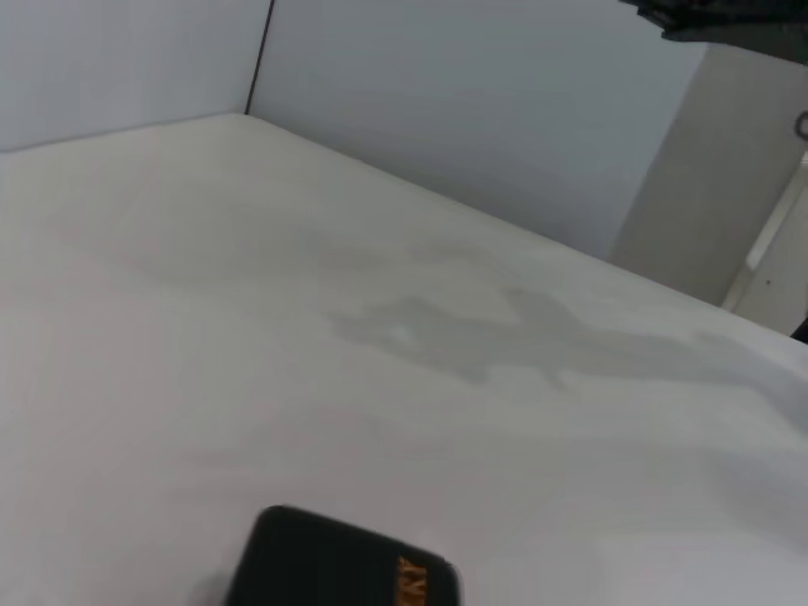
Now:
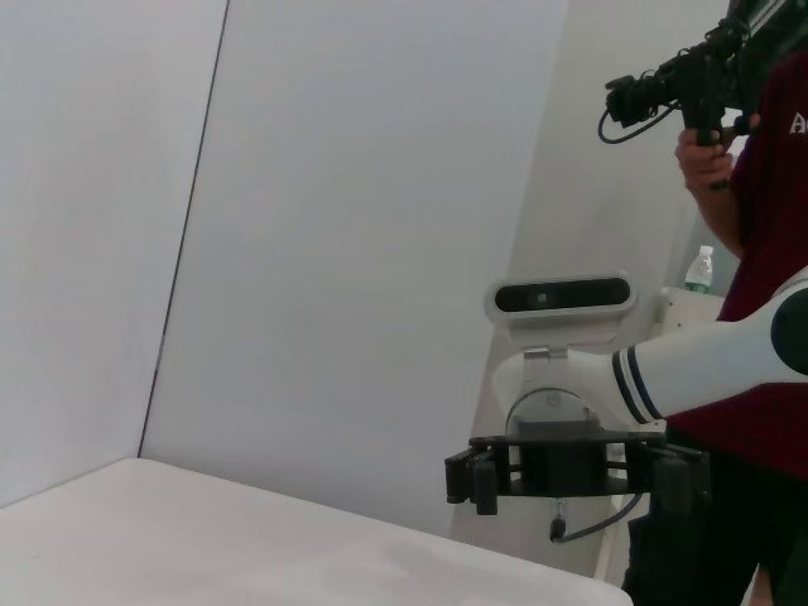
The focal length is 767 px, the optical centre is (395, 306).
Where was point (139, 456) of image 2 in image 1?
[246, 112]
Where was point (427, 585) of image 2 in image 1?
[597, 315]
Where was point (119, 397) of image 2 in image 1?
[223, 20]
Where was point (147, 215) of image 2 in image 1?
out of view
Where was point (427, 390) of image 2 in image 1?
[621, 74]
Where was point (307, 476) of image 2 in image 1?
[444, 167]
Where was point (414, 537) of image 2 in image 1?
[573, 257]
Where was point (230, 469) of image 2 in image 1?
[351, 143]
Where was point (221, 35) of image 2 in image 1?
out of view
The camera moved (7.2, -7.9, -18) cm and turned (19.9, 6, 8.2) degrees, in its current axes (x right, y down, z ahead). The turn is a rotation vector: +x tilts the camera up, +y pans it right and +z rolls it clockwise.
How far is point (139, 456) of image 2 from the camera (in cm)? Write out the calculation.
Match in image 1: (246, 112)
Lens distortion: small
With the camera's turn undone = (246, 112) rotated by (-19.9, -6, -8.2) degrees = (157, 410)
Shift in y = 410 - 456 = -46 px
Pixels from centre = 410 - 306 = 104 px
Depth = (focal length × move down - pixels from centre × move ahead) / shift = (767 × (-7.9) - 104 × (-18)) / (-46) = (-6059.3 - (-1872)) / (-46) = -4187.3 / (-46) = 91.0 cm
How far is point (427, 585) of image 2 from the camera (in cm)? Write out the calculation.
Match in image 1: (597, 315)
Lens distortion: small
With the camera's turn undone = (597, 315) rotated by (-19.9, -6, -8.2) degrees = (541, 564)
Shift in x = 541 - 427 = 114 px
Pixels from centre = 541 - 395 = 146 px
Depth = (focal length × move right - pixels from centre × move ahead) / shift = (767 × 7.2 - 146 × (-18)) / 114 = (5522.4 - (-2628)) / 114 = 8150.4 / 114 = 71.5 cm
